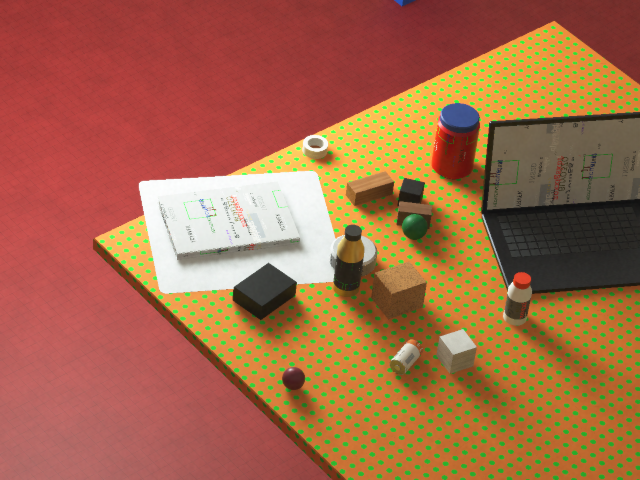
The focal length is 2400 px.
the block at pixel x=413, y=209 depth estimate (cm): 443
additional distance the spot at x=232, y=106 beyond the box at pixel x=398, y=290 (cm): 155
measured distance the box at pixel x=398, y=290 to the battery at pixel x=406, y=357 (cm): 14
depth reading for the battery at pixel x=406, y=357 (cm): 415
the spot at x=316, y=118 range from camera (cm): 577
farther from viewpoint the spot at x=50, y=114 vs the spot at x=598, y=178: spot at x=50, y=114
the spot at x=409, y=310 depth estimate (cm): 427
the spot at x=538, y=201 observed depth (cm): 448
